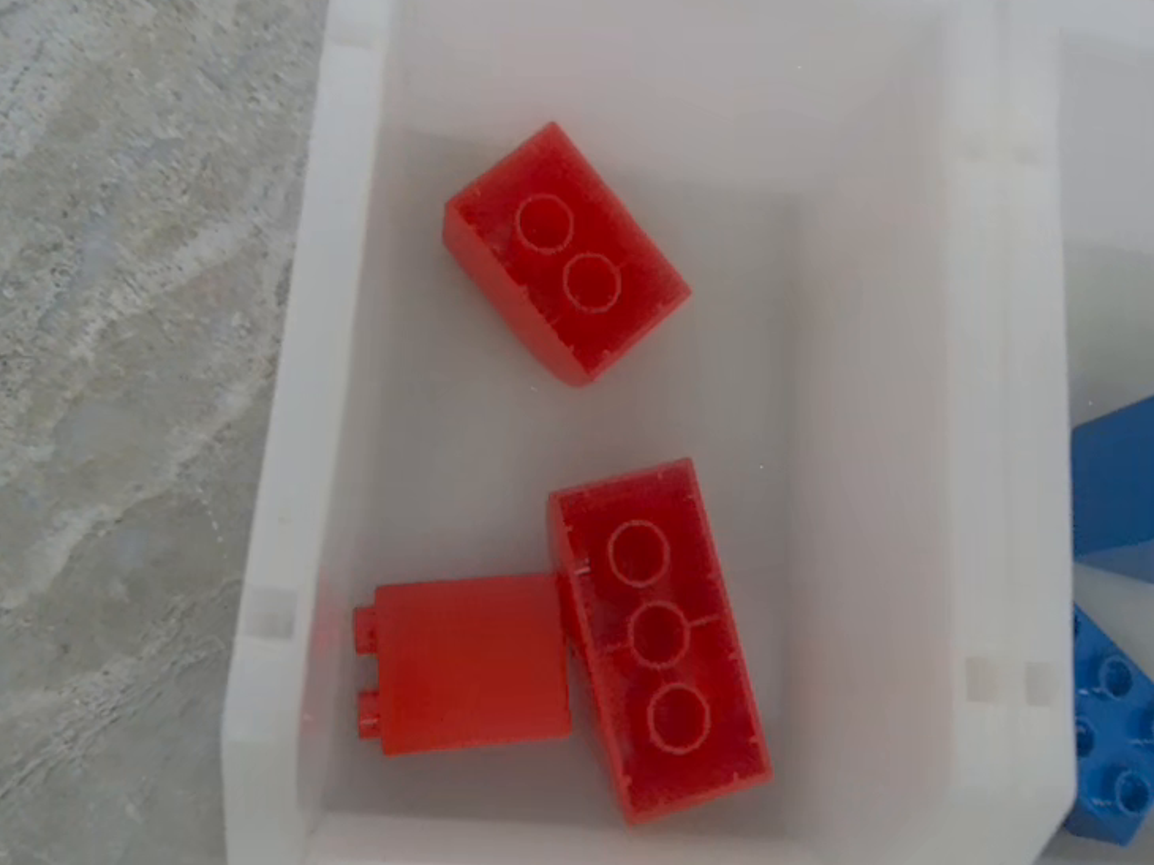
A grasp on the red lego near (543, 231) requires a jaw opening of about 47 millimetres.
The red lego near (543, 231) sits 236 millimetres from the camera.
The distance separating the stray blue brick near (1132, 731) and the red lego near (543, 231) is roughly 165 millimetres.
